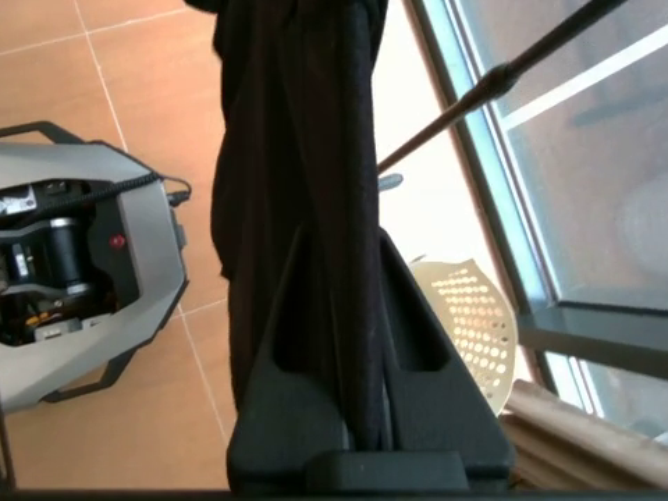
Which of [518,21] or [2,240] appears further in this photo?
[518,21]

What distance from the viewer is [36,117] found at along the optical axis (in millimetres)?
1106

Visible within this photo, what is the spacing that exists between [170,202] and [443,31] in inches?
36.07

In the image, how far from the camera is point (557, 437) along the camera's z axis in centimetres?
104.6

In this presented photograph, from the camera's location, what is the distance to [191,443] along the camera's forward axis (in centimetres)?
120.3

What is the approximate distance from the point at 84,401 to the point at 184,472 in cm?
33.1

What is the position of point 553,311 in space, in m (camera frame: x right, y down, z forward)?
(0.630, 0.175, 1.328)

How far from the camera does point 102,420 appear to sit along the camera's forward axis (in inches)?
44.79

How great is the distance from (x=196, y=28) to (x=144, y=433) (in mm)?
1120

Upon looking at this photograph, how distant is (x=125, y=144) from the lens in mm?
1159

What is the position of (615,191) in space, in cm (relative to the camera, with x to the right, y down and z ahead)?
(69.0, -14.5, 113.8)

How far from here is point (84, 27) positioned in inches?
45.13

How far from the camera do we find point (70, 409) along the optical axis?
111.5 cm

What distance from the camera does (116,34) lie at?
116.7 centimetres

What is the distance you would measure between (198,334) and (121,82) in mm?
707

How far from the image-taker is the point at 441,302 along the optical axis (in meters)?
1.264

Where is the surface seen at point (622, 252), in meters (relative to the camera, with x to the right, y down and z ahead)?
(0.720, 0.006, 1.158)

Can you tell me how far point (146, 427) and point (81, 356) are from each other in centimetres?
35.2

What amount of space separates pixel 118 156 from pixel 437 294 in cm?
87.5

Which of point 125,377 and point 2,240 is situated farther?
point 125,377
